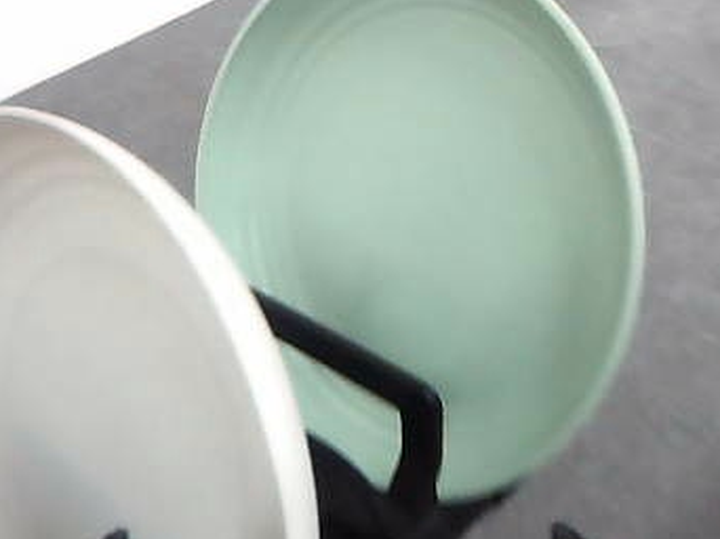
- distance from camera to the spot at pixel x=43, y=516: 30.9 centimeters
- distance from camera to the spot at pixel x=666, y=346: 44.0 centimeters
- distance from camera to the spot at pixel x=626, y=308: 29.7 centimeters
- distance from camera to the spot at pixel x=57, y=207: 27.7 centimeters
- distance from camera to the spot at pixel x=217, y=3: 80.1 centimeters
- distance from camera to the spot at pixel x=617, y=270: 30.3 centimeters
